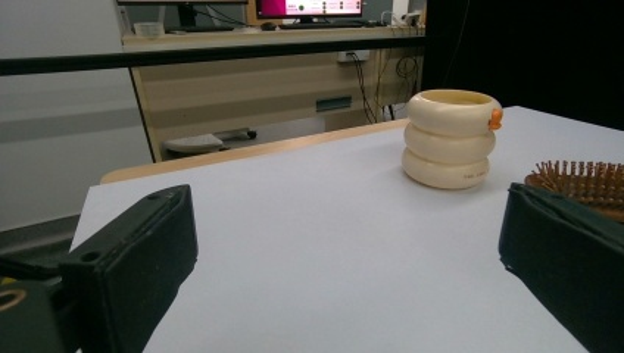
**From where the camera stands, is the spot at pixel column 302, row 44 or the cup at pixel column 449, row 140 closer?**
the cup at pixel column 449, row 140

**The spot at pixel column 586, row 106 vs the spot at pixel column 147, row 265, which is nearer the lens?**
the spot at pixel column 147, row 265

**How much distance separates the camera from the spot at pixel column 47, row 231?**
1.31 m

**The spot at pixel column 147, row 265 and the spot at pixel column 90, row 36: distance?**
1.40 m

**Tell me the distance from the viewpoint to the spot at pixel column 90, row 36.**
1.13 m

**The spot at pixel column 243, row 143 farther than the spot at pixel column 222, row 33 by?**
0.77 m

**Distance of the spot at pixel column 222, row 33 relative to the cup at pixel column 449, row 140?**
1.30 m

